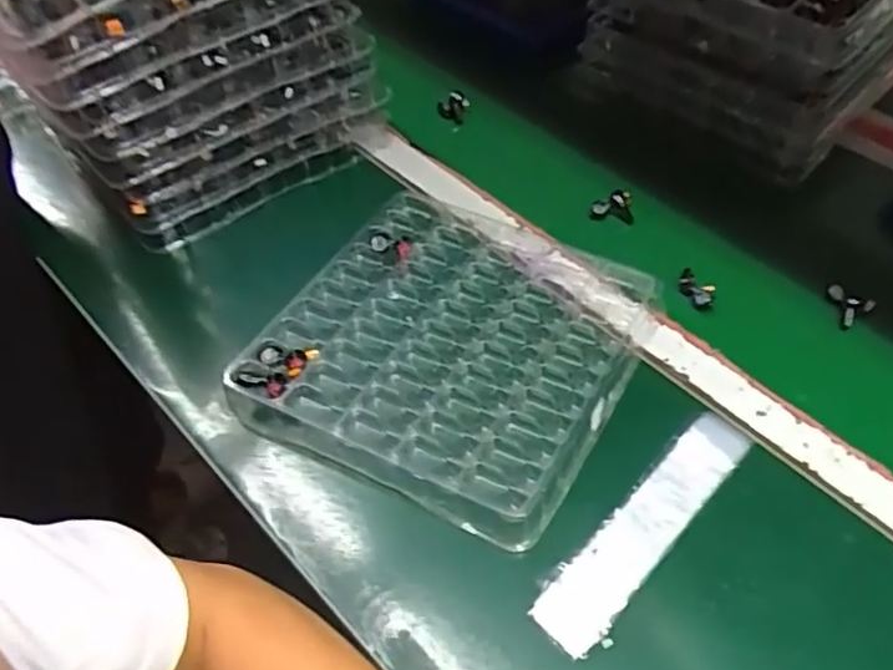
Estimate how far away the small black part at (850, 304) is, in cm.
61.8
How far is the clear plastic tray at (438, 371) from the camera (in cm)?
57.9
